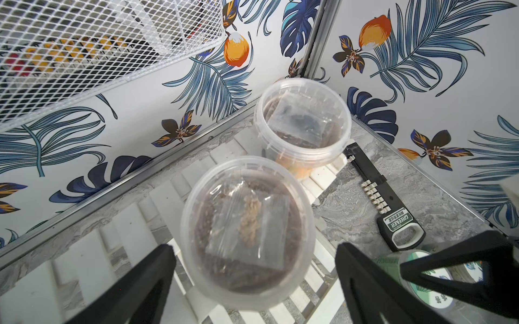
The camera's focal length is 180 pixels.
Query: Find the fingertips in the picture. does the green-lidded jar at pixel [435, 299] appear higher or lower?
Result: lower
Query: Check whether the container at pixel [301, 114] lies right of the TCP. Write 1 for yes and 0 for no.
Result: 1
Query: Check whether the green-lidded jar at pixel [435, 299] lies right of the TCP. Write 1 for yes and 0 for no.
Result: 1
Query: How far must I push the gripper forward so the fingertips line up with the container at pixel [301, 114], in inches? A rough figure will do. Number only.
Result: 3
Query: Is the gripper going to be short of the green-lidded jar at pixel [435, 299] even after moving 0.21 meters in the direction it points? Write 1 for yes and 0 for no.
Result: 0
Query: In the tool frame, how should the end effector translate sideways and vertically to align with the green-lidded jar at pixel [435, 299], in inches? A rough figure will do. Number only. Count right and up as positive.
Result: (12, -10)
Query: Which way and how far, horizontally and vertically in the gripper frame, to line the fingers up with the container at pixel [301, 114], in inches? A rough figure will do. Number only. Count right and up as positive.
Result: (1, 2)
